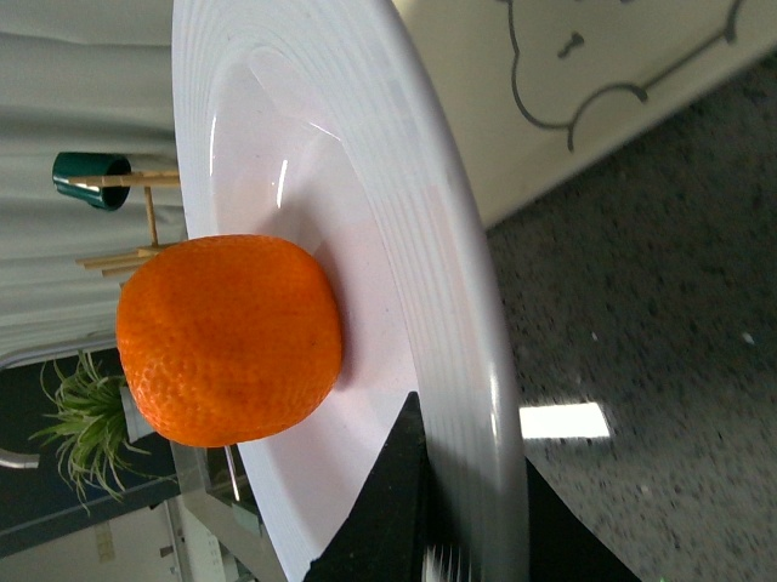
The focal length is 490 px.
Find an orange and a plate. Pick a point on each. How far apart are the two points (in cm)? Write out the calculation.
Orange: at (231, 338), depth ~ 13.7 cm
Plate: at (313, 140), depth ~ 15.2 cm
Offset across the image ~ 6.5 cm
Depth offset = 15.2 - 13.7 = 1.5 cm
Distance = sqrt(offset across the image**2 + depth offset**2) = sqrt(6.5**2 + 1.5**2) = 6.7 cm
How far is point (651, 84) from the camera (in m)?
0.141
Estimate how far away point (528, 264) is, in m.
0.199
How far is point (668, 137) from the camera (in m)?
0.143
